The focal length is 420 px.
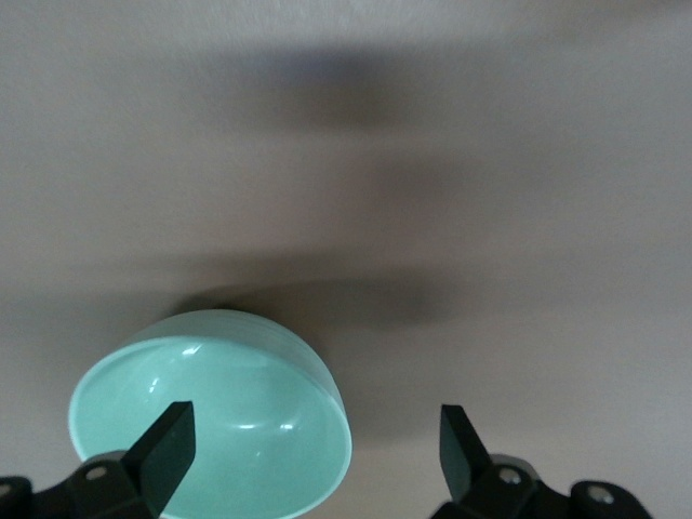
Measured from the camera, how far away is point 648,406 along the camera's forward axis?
272 mm

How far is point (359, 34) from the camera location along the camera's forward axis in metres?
0.174

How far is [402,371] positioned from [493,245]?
3.70 inches

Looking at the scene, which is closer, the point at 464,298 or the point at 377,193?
the point at 377,193

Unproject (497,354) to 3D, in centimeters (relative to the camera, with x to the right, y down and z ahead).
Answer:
(9.0, 5.6, 25.1)

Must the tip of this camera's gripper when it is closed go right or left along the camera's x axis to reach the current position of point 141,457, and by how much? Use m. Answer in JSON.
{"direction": "left", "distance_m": 0.046}

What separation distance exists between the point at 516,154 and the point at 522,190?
1.9cm

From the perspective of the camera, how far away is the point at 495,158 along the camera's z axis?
0.198m

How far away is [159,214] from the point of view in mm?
208

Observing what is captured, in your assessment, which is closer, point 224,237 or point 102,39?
point 102,39

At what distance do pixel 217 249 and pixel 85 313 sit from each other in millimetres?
89

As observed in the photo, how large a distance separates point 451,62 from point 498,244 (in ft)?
0.306

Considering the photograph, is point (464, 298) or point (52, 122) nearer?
point (52, 122)

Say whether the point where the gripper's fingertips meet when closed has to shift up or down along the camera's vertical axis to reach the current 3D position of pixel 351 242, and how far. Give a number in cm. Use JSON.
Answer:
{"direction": "up", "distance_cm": 6.9}

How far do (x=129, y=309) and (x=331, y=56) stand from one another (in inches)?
6.75

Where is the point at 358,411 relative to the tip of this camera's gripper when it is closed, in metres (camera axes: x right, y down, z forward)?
(0.017, 0.037, 0.106)

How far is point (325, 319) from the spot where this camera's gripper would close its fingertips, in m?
0.078

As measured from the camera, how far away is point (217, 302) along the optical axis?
0.231 metres

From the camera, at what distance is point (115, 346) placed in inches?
9.60

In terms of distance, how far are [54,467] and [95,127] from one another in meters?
0.247

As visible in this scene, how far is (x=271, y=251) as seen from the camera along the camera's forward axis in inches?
8.58

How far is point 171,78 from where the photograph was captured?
0.592 feet

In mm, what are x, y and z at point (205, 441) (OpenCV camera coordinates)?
(-85, 107, 247)

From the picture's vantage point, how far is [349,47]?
0.578 ft

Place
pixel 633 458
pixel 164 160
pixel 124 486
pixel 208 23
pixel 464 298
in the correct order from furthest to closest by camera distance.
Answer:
pixel 633 458 → pixel 464 298 → pixel 164 160 → pixel 208 23 → pixel 124 486

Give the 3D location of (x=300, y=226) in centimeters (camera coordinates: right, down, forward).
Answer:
(-2.5, -1.8, 21.2)

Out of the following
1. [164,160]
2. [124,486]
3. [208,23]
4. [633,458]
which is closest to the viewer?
[124,486]
